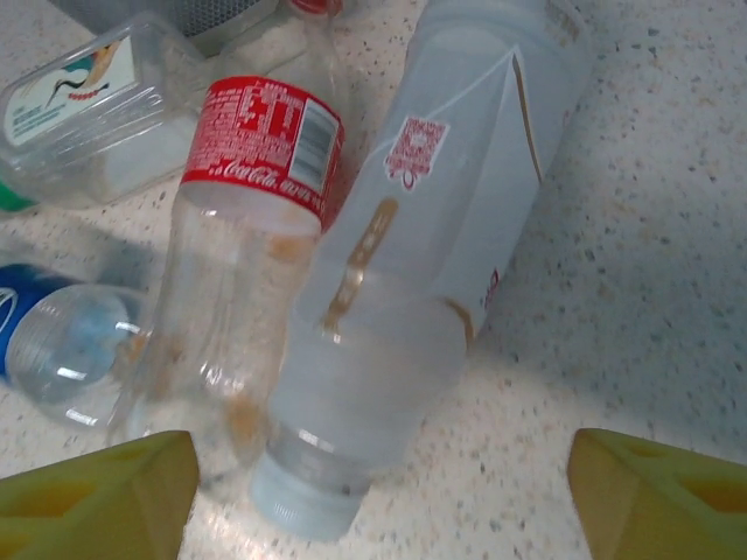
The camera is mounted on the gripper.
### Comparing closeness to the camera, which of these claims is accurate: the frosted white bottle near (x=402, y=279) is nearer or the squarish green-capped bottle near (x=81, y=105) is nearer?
the frosted white bottle is nearer

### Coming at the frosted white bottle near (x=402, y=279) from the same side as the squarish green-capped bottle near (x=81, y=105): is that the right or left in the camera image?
left

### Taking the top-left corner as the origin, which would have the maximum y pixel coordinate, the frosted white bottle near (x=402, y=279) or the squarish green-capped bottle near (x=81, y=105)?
the frosted white bottle

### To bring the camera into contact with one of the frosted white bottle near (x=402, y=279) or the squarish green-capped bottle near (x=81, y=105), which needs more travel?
the squarish green-capped bottle

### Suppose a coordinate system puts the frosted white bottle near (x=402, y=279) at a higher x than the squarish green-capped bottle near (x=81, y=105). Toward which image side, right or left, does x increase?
right

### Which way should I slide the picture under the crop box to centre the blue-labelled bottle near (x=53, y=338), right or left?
right

